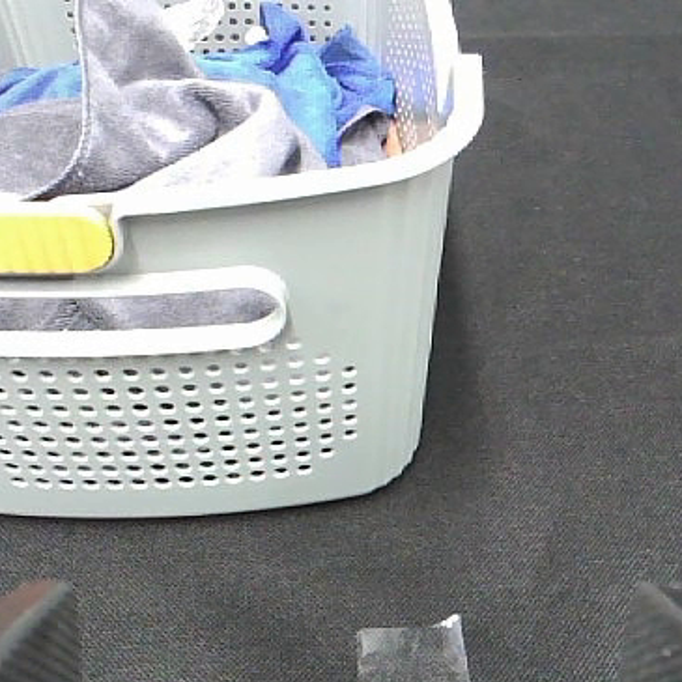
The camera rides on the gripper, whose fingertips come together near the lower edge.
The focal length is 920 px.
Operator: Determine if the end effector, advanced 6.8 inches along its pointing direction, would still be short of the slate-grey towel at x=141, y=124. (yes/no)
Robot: yes
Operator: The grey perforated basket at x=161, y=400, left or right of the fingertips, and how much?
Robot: 2.8 inches to the left
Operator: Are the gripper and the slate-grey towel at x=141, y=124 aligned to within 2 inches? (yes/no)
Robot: no
